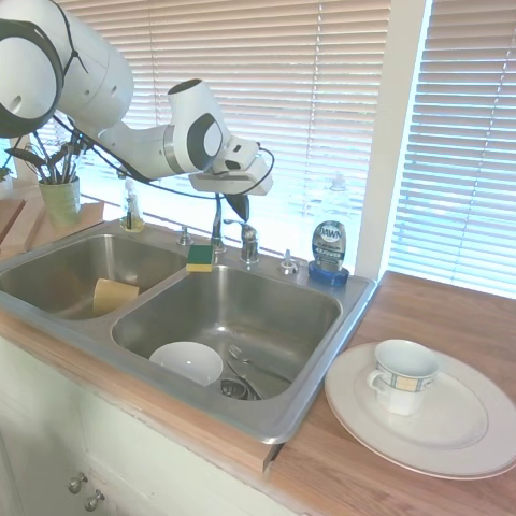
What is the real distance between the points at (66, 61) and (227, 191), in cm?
49.6
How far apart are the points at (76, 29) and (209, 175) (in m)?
0.47
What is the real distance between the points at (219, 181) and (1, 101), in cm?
57.6
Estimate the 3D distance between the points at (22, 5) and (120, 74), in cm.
13.1
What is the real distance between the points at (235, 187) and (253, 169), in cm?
7.8
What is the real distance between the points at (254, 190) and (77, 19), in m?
0.47
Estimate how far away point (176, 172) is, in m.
0.76
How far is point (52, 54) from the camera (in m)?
0.40
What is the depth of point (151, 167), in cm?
76.3
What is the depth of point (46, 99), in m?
0.40
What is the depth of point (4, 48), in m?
0.36
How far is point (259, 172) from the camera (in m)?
0.82
